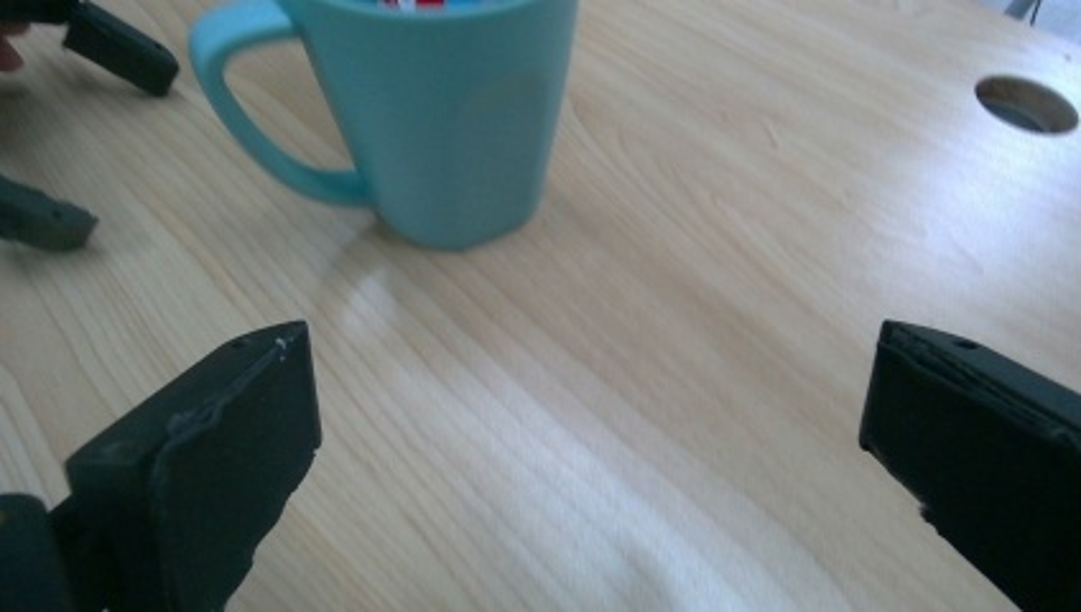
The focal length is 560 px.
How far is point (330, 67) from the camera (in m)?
0.16
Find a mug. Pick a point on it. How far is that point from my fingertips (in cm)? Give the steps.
Where the fingertips would meet: pixel (583, 337), depth ≈ 11.2 cm
Mug: pixel (439, 80), depth ≈ 15.0 cm
Ahead = object depth − fingertip depth = 15.0 − 11.2 = 3.8 cm
Right of the fingertips ≈ -3.6 cm
Down from the fingertips ≈ -6.8 cm
Straight-line distance = √(ahead² + right² + down²) = √(3.8² + (-3.6)² + (-6.8)²) = 8.6 cm
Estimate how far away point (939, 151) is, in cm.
26.8
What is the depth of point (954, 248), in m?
0.23
